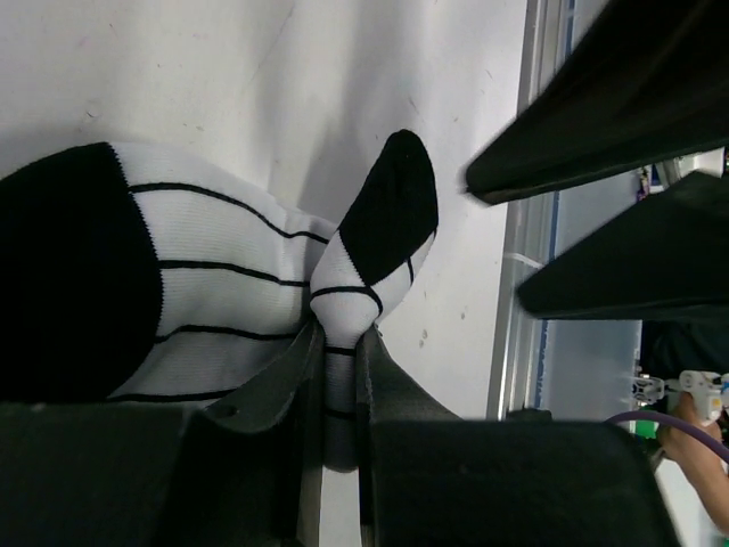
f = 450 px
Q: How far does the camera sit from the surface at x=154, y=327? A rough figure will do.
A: about 10 cm
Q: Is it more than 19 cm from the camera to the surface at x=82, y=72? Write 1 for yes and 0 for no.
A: 0
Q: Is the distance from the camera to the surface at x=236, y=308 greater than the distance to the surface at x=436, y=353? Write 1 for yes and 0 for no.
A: 0
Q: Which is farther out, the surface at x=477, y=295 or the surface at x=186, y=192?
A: the surface at x=477, y=295
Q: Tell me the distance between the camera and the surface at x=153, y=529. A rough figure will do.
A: about 3 cm
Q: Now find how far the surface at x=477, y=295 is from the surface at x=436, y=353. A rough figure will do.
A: about 5 cm
